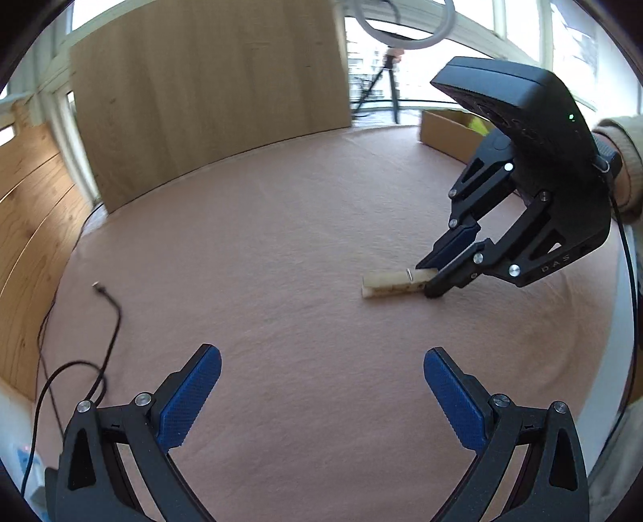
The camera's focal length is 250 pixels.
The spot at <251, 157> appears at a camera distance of 357 millimeters.
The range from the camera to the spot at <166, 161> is 351 millimeters.
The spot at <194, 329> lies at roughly 152 millimeters from the camera.
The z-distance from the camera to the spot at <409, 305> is 153 millimeters.
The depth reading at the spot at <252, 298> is 166 millimeters.
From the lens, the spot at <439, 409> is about 107 millimeters away.
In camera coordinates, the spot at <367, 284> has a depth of 163 millimeters.
